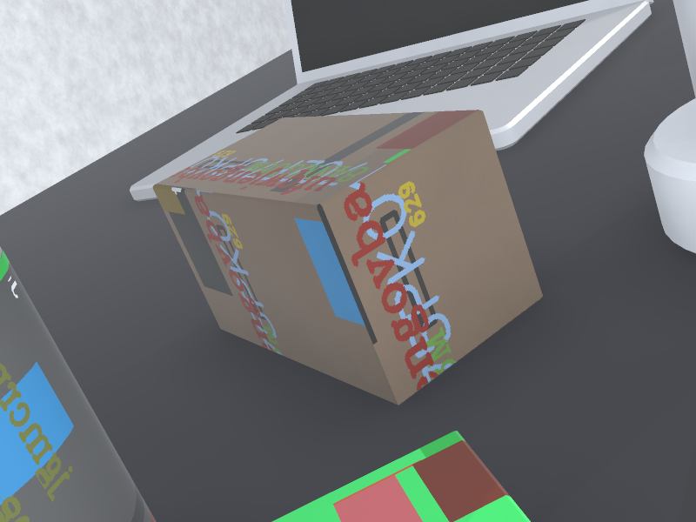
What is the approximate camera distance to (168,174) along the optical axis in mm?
674

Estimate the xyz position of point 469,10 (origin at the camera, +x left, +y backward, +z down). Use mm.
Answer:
(-97, -700, -199)

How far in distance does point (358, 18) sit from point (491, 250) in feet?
1.730

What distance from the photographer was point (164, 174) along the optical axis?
2.226 feet

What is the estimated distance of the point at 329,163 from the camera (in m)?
0.289

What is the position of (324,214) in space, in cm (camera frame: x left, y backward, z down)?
(0.7, -25.3, -1.3)

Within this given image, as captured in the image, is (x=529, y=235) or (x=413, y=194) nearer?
(x=413, y=194)

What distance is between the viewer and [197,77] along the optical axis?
3.663 meters

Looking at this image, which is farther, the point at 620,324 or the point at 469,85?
the point at 469,85

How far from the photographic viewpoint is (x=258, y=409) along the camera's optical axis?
1.012 ft

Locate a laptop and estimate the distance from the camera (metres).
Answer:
[433, 63], 0.679 metres

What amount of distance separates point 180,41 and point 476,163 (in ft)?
11.517

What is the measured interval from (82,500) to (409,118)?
175mm

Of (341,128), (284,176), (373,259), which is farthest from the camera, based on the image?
(341,128)

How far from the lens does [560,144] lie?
17.39 inches

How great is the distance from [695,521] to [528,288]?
0.396 ft

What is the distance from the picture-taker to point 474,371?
0.278 meters

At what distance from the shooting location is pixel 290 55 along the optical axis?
1.138 meters
